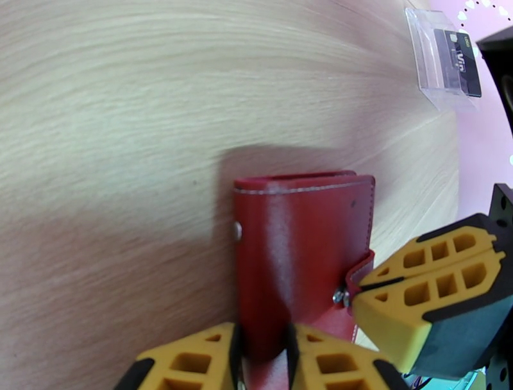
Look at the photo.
how far do I still have to push forward to be even with the dark VIP card
I need it in millimetres.
Answer: Around 205 millimeters
Measure how far the dark VIP card sits above or below the gripper's centerline in the wrist view. I need it in millimetres.
Answer: Up: 151 millimeters
Tell me whether the dark VIP card is left or right of the end effector.
Answer: Right
